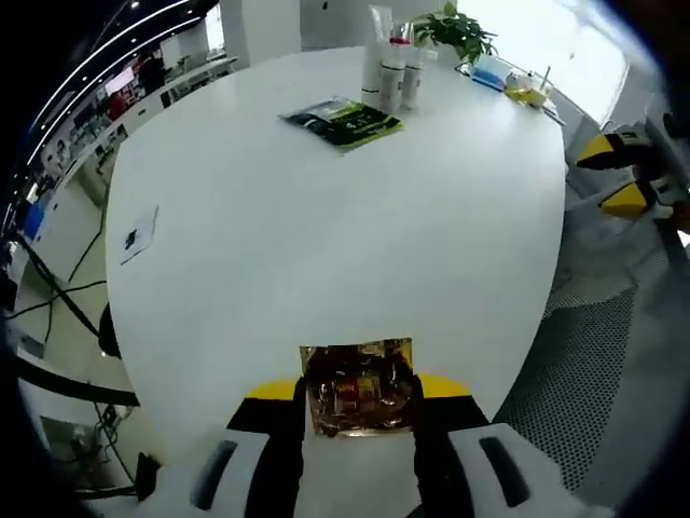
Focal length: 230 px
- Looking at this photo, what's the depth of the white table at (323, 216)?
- approx. 18.3 centimetres
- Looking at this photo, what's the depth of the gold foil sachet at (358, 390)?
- approx. 10.2 centimetres
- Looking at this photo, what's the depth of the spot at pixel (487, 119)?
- approx. 32.7 centimetres
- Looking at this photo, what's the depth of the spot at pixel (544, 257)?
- approx. 17.7 centimetres
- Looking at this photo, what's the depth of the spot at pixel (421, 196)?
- approx. 19.9 centimetres
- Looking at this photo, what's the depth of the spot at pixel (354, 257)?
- approx. 16.7 centimetres
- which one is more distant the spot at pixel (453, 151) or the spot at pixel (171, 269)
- the spot at pixel (453, 151)
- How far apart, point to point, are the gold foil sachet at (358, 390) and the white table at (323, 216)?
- approx. 13.5 centimetres
